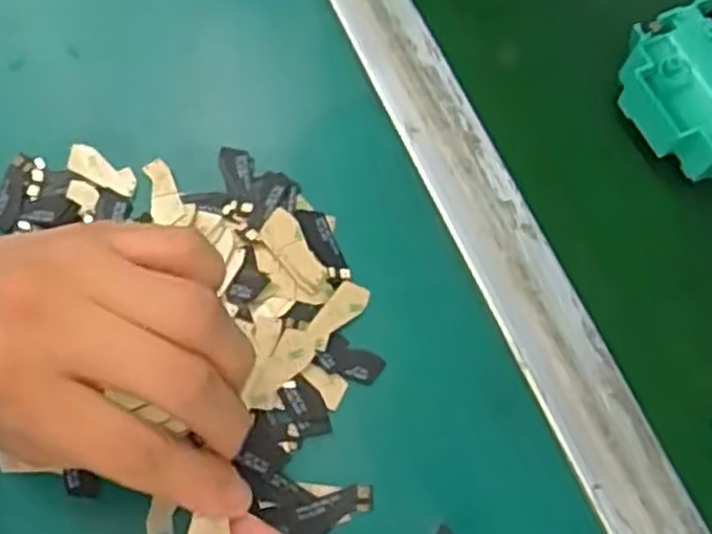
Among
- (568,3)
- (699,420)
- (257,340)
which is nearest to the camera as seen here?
(257,340)

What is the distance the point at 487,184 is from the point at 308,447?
0.14m

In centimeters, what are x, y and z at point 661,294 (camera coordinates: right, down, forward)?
(13.7, 1.2, 38.1)

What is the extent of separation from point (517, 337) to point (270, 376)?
10.8 cm

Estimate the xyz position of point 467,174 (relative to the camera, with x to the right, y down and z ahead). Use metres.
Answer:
(0.050, -0.042, 0.376)

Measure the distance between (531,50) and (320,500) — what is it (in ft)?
0.78

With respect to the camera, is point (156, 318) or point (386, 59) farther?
point (386, 59)

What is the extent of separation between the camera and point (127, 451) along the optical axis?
0.21 meters

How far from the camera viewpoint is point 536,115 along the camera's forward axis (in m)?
0.40

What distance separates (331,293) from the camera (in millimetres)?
346

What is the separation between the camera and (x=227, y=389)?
22.1 cm

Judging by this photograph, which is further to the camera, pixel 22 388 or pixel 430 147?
pixel 430 147

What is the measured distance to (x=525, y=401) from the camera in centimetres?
34.5

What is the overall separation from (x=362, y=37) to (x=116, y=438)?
0.26 meters

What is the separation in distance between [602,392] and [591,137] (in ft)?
0.41

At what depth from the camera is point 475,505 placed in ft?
1.07

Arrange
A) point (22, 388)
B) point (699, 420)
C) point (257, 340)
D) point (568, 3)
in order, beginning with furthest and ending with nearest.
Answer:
point (568, 3) → point (699, 420) → point (257, 340) → point (22, 388)

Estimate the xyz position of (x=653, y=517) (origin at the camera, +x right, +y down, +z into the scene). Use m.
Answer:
(0.116, 0.099, 0.330)

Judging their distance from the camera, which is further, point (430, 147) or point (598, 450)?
point (430, 147)

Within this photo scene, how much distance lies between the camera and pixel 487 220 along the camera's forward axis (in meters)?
0.37

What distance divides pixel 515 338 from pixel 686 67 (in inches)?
5.56

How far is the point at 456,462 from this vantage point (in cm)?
33.2

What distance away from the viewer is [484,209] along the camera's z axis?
37.0cm
